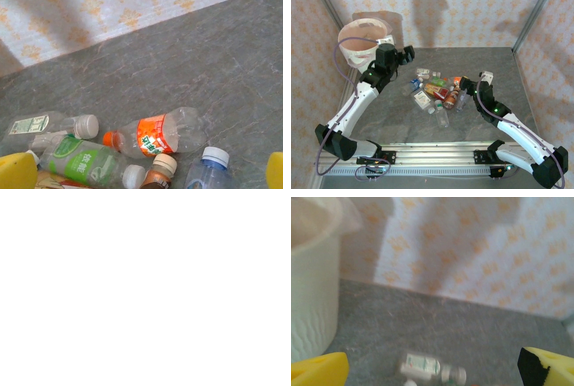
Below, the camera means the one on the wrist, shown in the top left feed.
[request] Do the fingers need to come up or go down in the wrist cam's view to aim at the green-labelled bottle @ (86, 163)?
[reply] down
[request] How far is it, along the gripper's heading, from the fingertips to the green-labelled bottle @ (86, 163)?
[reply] 16.4 cm
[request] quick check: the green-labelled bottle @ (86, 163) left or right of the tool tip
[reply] left
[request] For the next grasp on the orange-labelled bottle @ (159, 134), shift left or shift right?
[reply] right
